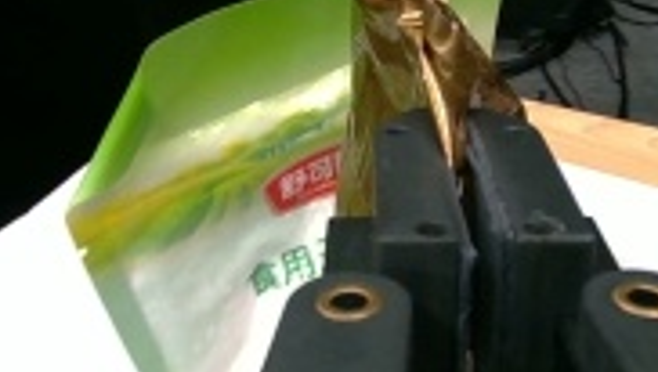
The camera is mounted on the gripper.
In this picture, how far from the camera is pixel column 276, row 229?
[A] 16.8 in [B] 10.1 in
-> B
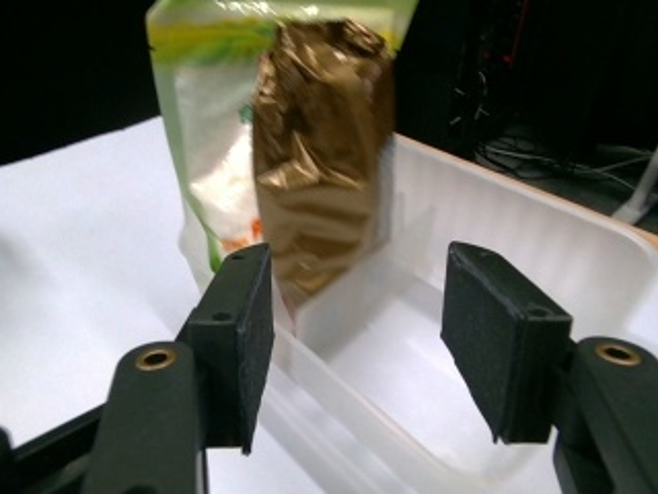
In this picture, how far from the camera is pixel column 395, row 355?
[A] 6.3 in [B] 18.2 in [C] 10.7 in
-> C
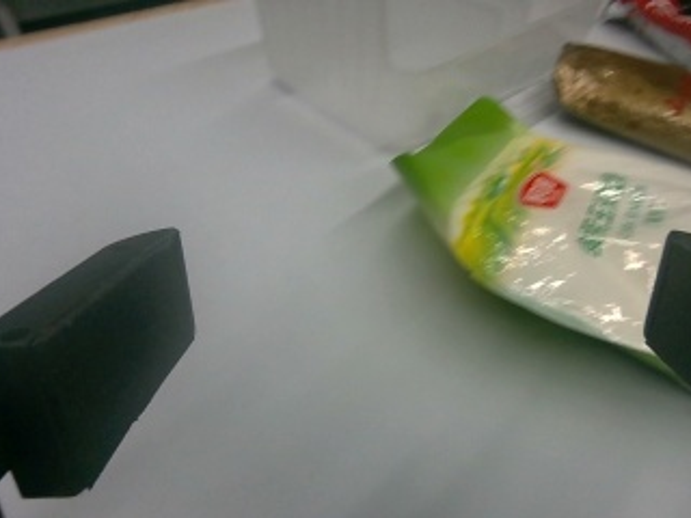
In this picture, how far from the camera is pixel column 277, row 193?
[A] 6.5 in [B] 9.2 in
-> B
